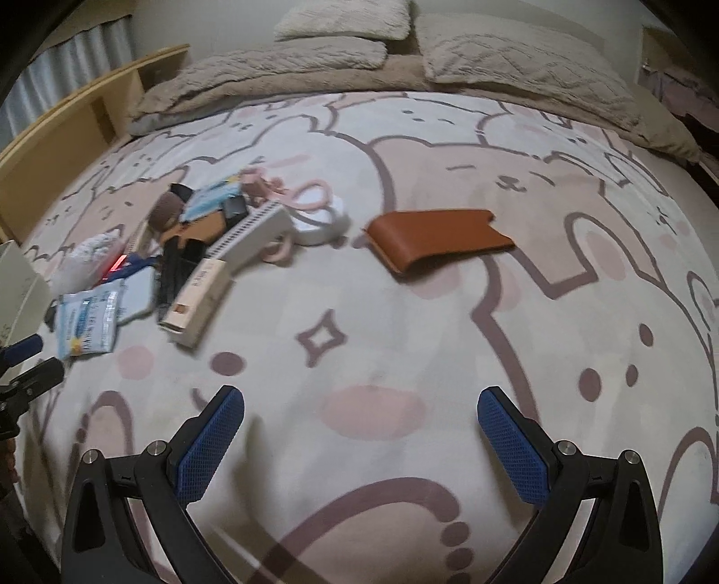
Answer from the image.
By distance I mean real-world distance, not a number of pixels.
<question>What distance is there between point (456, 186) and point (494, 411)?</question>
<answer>21.4 cm.</answer>
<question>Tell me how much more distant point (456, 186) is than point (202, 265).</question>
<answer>6.8 cm.</answer>
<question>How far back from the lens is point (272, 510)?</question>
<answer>9.7 cm.</answer>
